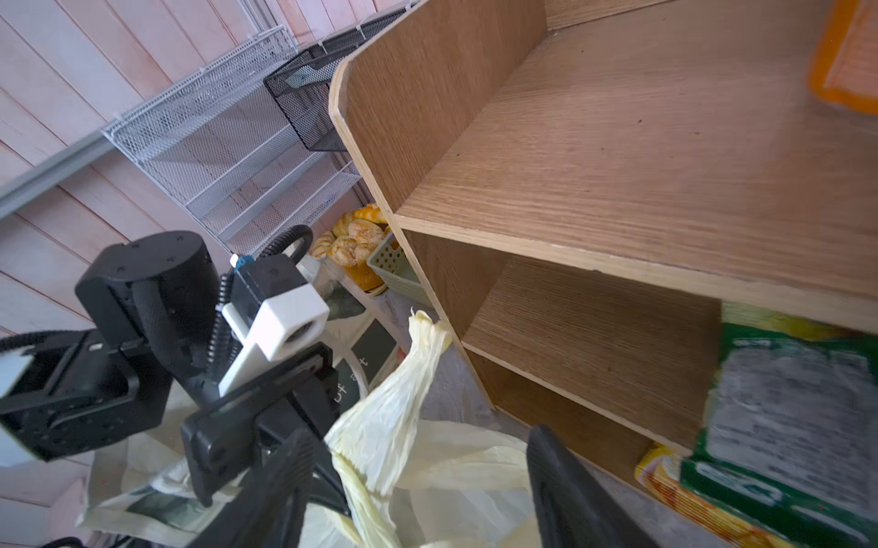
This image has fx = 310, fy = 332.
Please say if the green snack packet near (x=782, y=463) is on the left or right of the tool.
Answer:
Right.
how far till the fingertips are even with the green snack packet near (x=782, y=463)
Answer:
28 millimetres.
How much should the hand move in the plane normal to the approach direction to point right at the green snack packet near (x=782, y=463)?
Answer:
Right by 176 millimetres; down by 56 millimetres.
